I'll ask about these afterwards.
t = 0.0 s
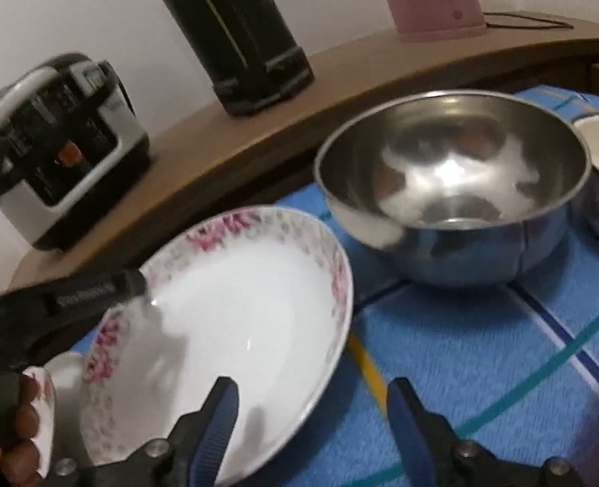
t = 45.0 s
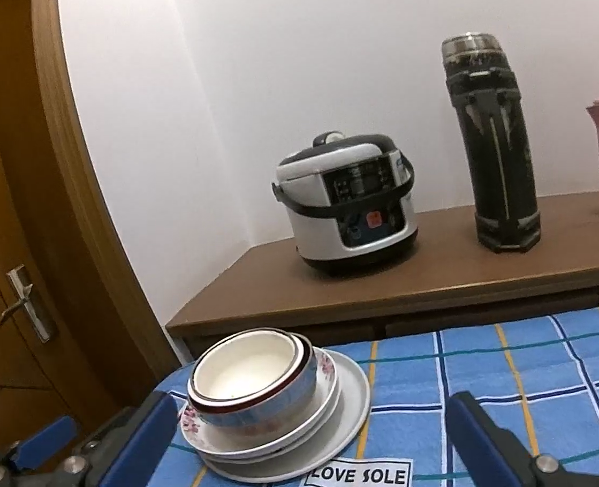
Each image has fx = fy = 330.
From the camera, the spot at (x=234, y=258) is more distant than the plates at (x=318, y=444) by 22 in.
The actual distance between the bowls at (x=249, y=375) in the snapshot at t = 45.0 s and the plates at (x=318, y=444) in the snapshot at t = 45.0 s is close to 4 in.
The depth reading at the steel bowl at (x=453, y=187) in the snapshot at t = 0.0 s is 6 in.
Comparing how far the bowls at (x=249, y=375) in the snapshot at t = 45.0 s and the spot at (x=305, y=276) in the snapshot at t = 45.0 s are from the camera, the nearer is the bowls at (x=249, y=375) in the snapshot at t = 45.0 s.
